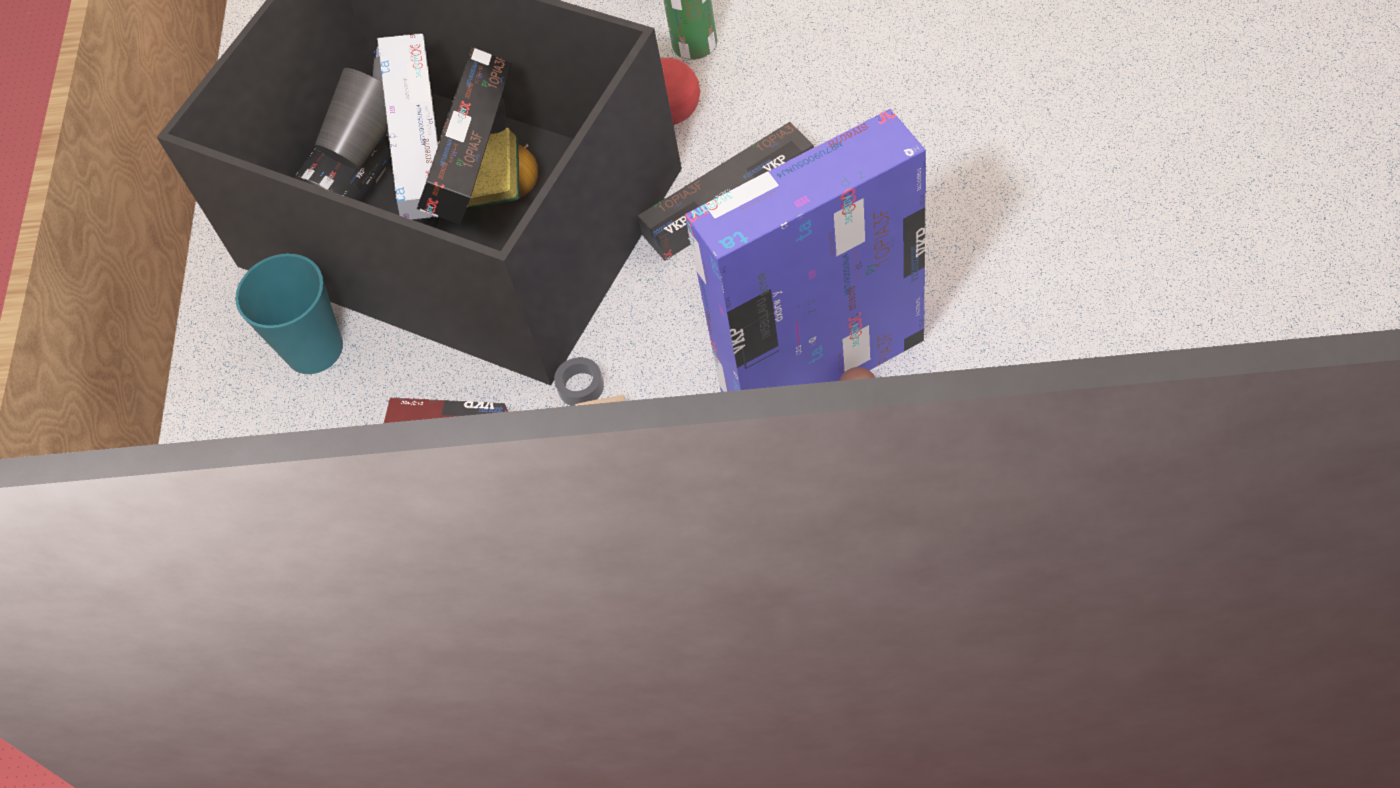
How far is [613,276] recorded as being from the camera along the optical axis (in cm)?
168.7

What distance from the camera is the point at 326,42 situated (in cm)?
175.8

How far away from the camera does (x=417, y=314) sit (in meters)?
1.64

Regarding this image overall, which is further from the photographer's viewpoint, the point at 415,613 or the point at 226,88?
the point at 226,88

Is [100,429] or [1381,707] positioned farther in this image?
[100,429]

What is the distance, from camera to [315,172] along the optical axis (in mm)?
1715

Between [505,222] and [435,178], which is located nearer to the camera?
[435,178]

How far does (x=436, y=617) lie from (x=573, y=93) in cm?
75.4

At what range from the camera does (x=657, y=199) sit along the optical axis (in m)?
1.73

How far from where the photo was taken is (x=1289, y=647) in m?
1.26

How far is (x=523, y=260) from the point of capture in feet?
4.86

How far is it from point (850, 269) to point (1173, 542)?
1.486 feet

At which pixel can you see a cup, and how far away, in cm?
(353,119), 167.2 cm

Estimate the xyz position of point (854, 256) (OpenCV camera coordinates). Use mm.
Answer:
(137, -122, 1424)

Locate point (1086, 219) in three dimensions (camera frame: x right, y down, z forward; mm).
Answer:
(401, -181, 1664)

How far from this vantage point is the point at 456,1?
167.6 cm

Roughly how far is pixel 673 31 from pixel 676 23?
0.02 metres

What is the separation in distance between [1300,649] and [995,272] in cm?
53.0
